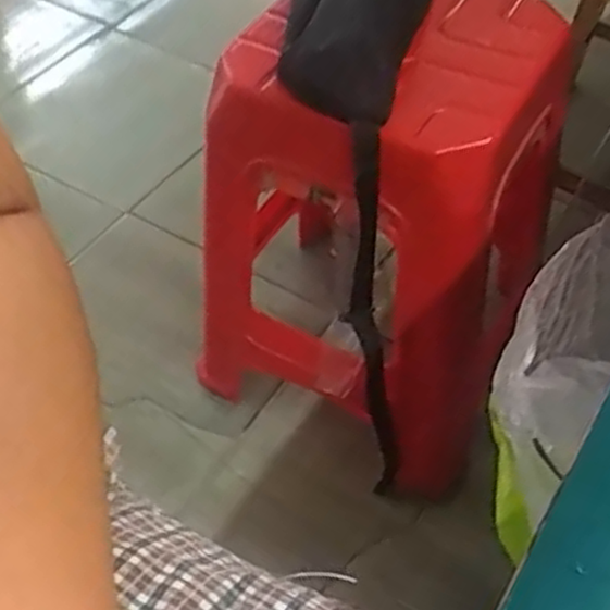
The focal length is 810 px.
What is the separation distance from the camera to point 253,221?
33.80 inches

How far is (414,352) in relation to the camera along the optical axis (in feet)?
2.962

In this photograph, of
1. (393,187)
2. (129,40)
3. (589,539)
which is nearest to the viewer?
(589,539)

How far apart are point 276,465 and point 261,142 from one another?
474 mm

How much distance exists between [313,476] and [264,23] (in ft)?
1.821

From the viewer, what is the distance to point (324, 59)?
0.675 metres

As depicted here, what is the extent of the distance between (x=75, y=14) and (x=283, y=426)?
106.5cm

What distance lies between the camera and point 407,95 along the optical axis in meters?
0.810

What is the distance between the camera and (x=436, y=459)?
102.7 centimetres

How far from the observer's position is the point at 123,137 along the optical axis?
169.0cm

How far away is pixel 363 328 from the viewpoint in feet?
2.699

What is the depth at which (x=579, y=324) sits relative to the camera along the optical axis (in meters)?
0.629

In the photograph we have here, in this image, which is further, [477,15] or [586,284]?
[477,15]

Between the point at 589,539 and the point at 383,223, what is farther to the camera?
the point at 383,223

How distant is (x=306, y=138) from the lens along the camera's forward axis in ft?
2.355

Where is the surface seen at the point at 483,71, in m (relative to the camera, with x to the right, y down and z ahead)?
(0.168, -0.220, 0.767)

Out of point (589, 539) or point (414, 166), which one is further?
point (414, 166)

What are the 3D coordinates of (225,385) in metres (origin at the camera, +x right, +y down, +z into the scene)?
(-0.106, 0.107, 1.087)

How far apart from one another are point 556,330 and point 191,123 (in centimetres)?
109.4

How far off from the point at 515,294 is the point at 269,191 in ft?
1.643

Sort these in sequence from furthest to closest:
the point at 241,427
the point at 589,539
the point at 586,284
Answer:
the point at 241,427 → the point at 586,284 → the point at 589,539

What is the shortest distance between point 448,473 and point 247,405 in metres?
0.276

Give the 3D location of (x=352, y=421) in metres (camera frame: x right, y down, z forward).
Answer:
(0.060, 0.145, 1.016)
